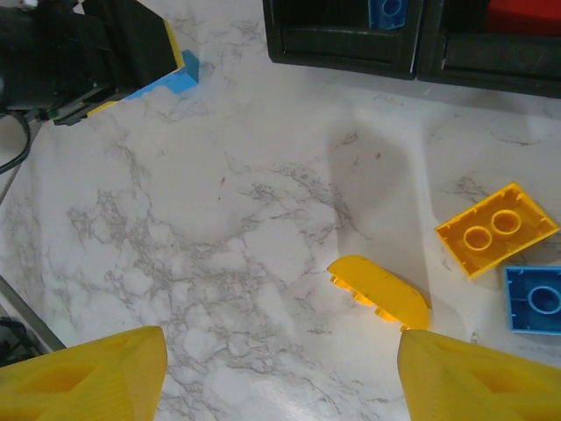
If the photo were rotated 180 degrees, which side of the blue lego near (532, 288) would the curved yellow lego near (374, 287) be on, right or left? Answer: right
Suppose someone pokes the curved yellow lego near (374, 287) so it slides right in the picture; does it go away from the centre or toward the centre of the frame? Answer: away from the centre
